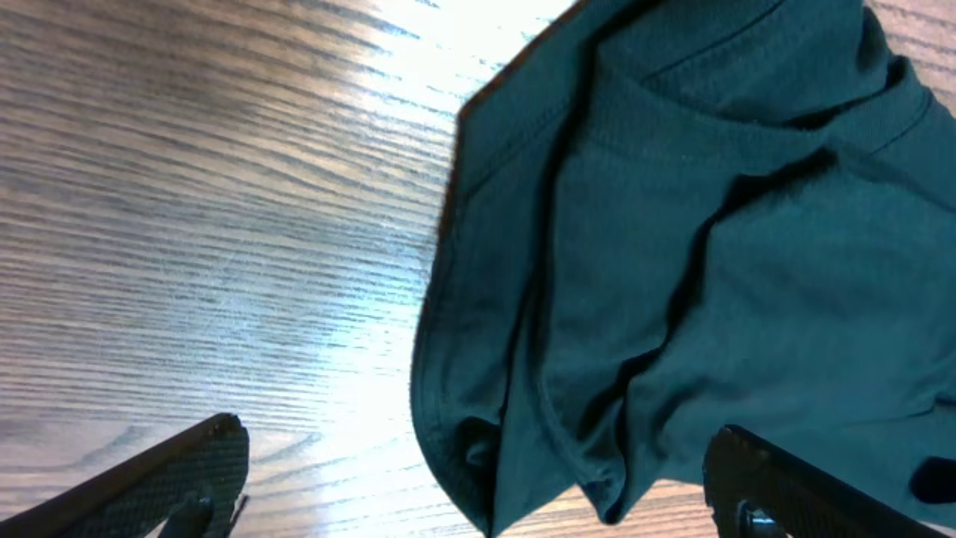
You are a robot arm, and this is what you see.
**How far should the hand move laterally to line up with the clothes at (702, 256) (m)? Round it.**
Just about 0.08 m to the right.

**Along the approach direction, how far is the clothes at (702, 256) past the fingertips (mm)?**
92 mm ahead.

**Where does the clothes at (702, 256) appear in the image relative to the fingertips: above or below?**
In the image, the clothes at (702, 256) is above the fingertips.

